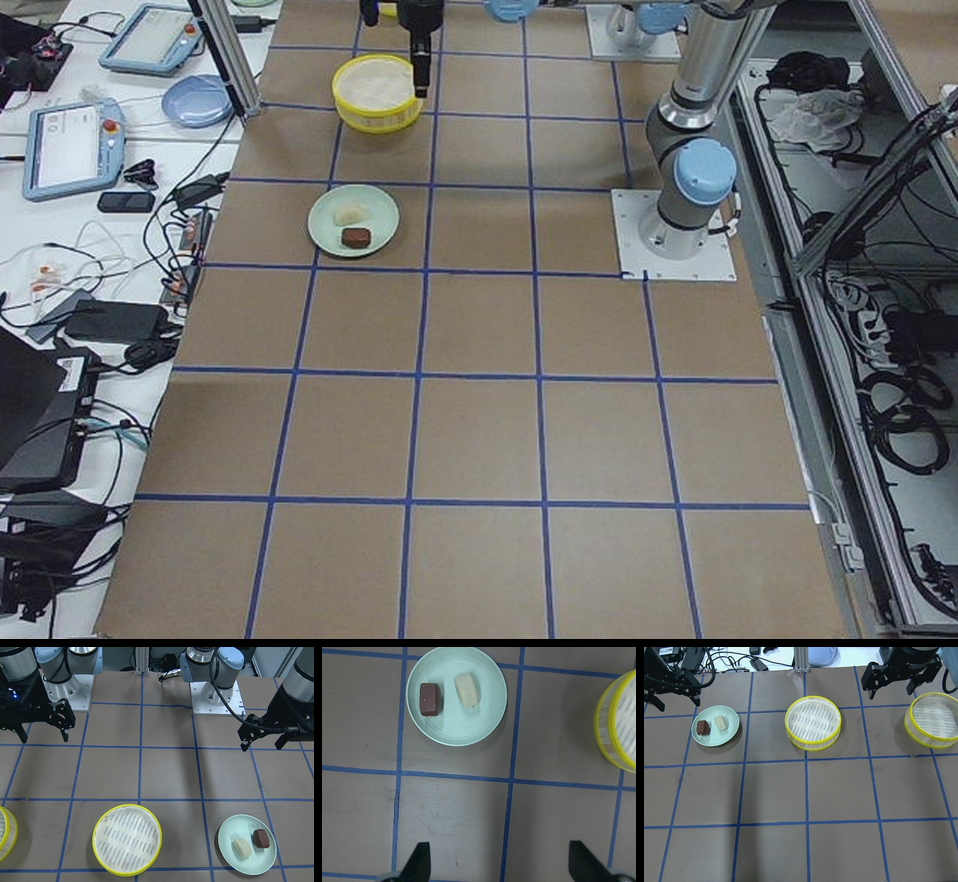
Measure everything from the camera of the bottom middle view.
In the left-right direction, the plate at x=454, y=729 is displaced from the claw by 66 mm left.
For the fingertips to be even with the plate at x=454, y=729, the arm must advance 327 mm.
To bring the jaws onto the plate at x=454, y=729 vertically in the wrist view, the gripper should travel 98 mm up.
